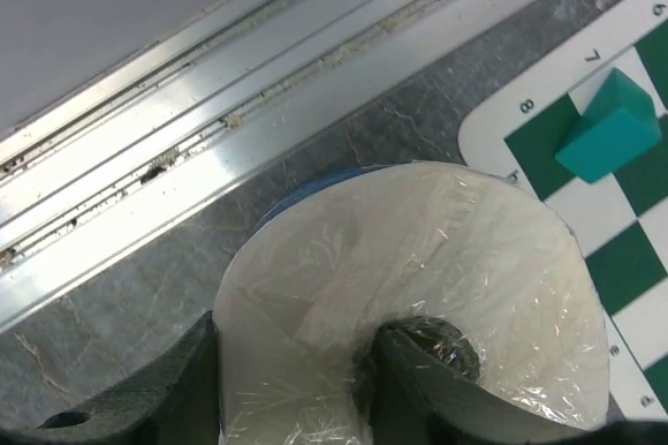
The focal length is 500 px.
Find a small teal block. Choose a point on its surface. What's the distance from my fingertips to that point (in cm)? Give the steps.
Where the fingertips would meet: at (298, 324), depth ~ 14.9 cm
Small teal block: at (614, 134), depth ~ 21.9 cm
Ahead = object depth - fingertip depth = 21.9 - 14.9 = 7.0 cm
Right of the fingertips ~ 13.9 cm
Down from the fingertips ~ -7.5 cm
Total distance = sqrt(ahead**2 + right**2 + down**2) = sqrt(7.0**2 + 13.9**2 + (-7.5)**2) = 17.3 cm
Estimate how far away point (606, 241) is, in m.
0.247
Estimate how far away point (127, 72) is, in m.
0.239
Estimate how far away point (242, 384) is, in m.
0.128
